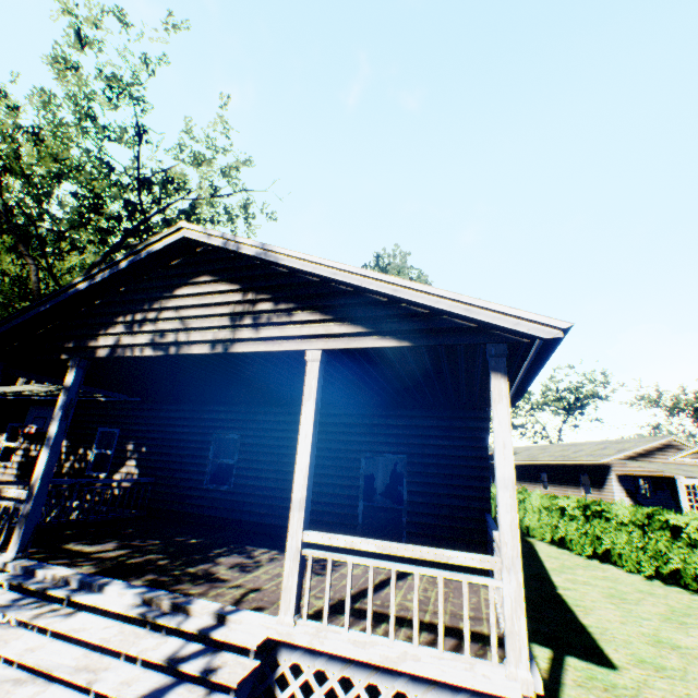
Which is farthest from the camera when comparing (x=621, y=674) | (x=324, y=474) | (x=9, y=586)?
(x=324, y=474)

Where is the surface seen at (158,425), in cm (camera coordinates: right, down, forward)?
(-646, 261, 1185)

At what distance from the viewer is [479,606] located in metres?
5.35

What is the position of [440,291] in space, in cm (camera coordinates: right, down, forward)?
(110, -69, 421)

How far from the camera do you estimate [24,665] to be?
4.17m

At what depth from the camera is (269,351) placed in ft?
17.8

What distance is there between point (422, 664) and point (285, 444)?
7.21m

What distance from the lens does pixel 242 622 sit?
4.16 meters

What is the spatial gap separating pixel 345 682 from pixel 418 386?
15.4 feet

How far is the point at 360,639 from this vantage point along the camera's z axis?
12.8 feet

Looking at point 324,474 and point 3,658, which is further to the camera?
point 324,474

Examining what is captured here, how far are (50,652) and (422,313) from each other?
6.12 metres

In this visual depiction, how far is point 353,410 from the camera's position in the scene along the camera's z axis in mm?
9922

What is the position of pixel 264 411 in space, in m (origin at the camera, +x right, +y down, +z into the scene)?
(-2.61, 1.94, 10.79)

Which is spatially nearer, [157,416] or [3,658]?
[3,658]

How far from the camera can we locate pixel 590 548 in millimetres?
13883

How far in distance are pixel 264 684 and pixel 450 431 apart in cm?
634

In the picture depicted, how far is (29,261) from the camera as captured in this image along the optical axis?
20.0 meters

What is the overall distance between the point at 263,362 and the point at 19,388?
1568 centimetres

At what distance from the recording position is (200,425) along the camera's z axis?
1134 cm

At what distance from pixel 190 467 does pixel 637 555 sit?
50.7 feet

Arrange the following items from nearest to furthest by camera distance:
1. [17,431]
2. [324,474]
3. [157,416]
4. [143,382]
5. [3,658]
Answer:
1. [3,658]
2. [143,382]
3. [324,474]
4. [157,416]
5. [17,431]

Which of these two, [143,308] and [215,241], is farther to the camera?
[143,308]
